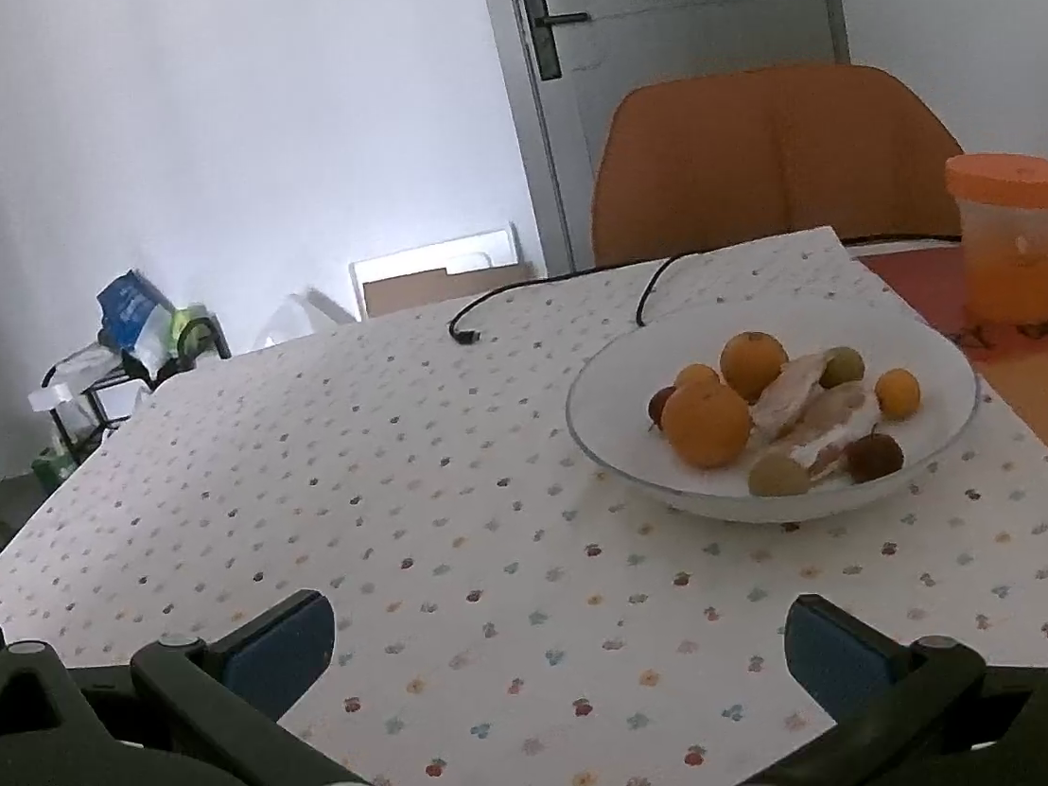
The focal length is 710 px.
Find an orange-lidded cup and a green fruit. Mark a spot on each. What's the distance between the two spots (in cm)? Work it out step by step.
Orange-lidded cup: at (1016, 203), depth ≈ 37.7 cm
Green fruit: at (774, 476), depth ≈ 29.6 cm
Offset across the image ≈ 26.8 cm
Depth offset = 37.7 - 29.6 = 8.1 cm
Straight-line distance = √(offset across the image² + depth offset²) = √(26.8² + 8.1²) = 28.0 cm
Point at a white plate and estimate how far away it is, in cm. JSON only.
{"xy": [617, 382], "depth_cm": 39.5}
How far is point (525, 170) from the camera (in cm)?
176.1
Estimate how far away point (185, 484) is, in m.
0.47
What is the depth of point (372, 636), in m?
0.30
